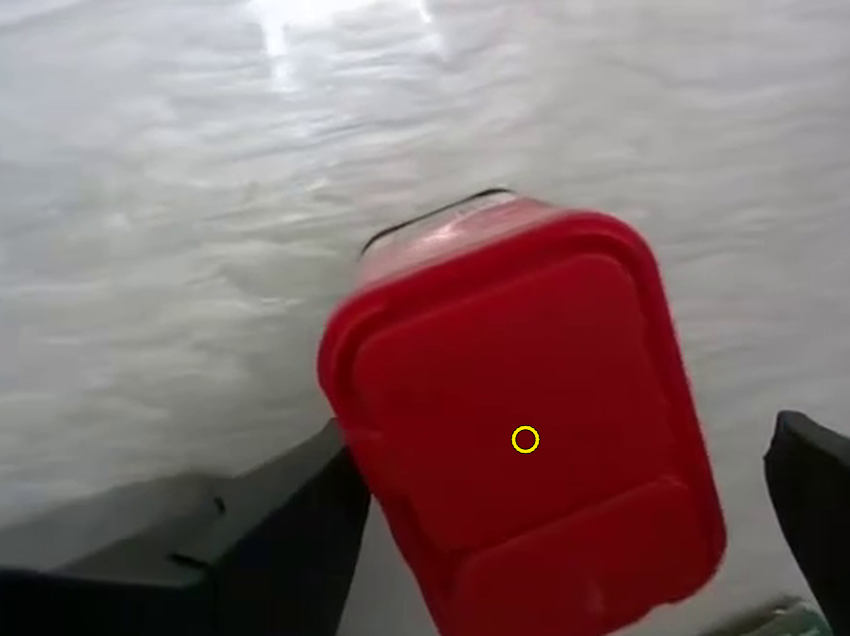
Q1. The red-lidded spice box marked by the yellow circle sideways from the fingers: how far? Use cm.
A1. 0.8 cm to the left, approximately.

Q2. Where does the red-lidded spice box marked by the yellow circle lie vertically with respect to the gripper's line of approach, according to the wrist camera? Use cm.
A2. I'd say 1.3 cm up.

